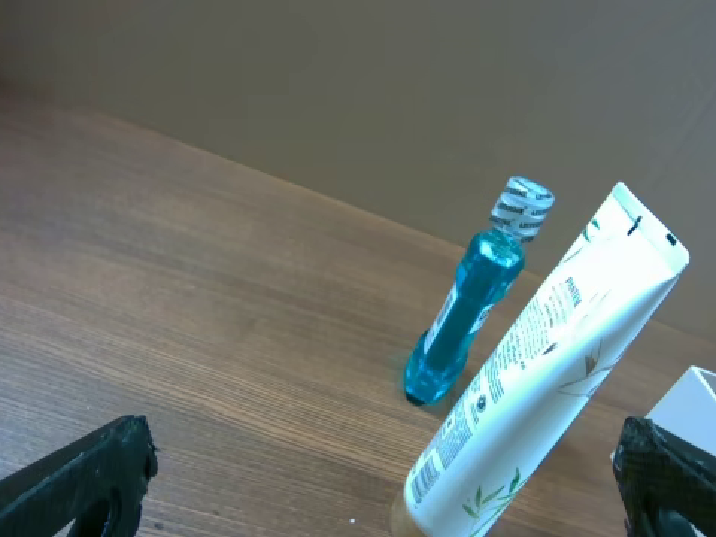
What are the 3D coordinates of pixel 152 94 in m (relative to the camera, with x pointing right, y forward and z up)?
(-0.248, 0.601, 0.211)

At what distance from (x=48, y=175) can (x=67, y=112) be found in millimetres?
167

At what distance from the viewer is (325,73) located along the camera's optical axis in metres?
0.56

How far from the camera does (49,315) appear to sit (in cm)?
32.3

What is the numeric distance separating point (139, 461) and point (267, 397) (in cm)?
23.3

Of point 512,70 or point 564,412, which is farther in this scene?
point 512,70

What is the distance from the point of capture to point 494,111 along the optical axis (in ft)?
1.79

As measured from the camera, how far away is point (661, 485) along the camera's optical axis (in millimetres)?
77

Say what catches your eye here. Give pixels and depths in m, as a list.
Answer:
- bottle (482, 299): 0.311 m
- white tube (549, 372): 0.180 m

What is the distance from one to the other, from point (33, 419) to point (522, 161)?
0.52 metres

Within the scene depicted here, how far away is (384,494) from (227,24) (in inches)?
20.10

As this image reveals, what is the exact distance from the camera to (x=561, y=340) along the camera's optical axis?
7.00 inches

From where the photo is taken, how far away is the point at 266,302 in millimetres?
406

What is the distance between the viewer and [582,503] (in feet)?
1.07

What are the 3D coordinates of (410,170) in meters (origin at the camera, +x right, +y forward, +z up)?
(0.066, 0.595, 0.121)

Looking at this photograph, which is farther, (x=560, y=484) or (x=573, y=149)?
(x=573, y=149)

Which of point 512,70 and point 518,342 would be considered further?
point 512,70

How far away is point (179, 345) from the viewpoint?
0.34 metres
